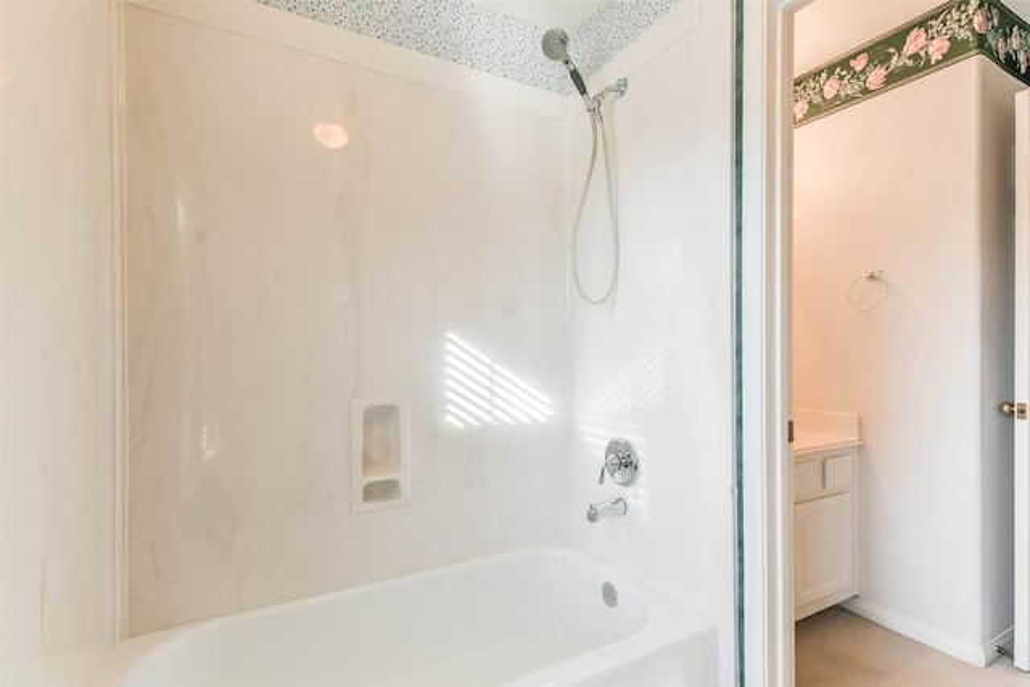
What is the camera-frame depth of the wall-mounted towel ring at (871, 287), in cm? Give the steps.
Edge pixels: (846, 291), (890, 291)
Actual size across the line of sight ~ 20.7 cm
Apparent size = 890 - 846 = 44 px
Focal length ~ 500 px
Distance = focal length * actual size / apparent size = 500 * 20.7 / 44 = 235.2 cm
